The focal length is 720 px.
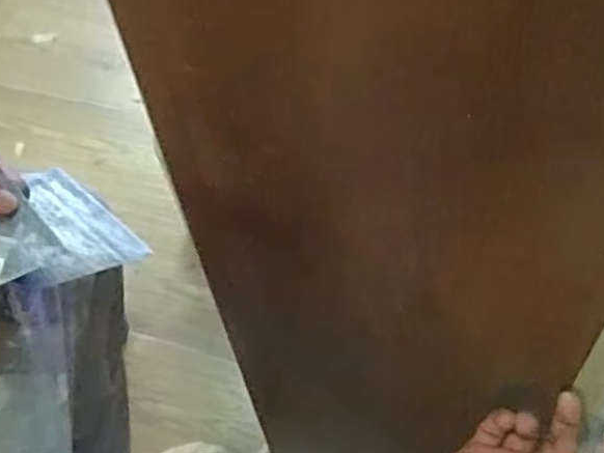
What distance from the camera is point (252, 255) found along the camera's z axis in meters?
0.519

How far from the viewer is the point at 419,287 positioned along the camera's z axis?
484 millimetres

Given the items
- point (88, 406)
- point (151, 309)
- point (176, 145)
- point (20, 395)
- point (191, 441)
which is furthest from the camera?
point (151, 309)

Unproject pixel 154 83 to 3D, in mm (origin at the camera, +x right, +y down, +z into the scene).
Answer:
(-78, -76, 389)

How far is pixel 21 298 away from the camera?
0.544 metres

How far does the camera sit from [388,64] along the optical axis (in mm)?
334

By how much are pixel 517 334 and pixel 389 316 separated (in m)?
0.094

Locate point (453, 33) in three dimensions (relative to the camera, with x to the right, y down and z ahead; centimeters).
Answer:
(6.5, -8.3, 30.6)

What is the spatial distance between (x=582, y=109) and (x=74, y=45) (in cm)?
131.2

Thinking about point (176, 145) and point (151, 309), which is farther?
point (151, 309)

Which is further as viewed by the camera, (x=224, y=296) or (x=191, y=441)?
(x=191, y=441)

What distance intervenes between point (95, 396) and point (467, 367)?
296 millimetres

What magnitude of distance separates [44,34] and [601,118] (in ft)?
4.485

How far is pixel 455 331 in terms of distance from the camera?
517mm

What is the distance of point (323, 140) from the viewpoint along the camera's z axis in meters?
0.392

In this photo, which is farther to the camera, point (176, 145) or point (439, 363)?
point (439, 363)

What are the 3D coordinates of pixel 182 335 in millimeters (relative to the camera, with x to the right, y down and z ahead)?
(-172, 158, 1056)

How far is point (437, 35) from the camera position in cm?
31.0

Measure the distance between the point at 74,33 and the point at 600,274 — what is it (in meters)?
1.299

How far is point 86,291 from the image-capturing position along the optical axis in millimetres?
604

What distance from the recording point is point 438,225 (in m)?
0.419

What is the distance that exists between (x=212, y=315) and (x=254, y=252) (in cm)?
57.2

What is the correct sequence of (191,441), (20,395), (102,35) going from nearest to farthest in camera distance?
(20,395) → (191,441) → (102,35)
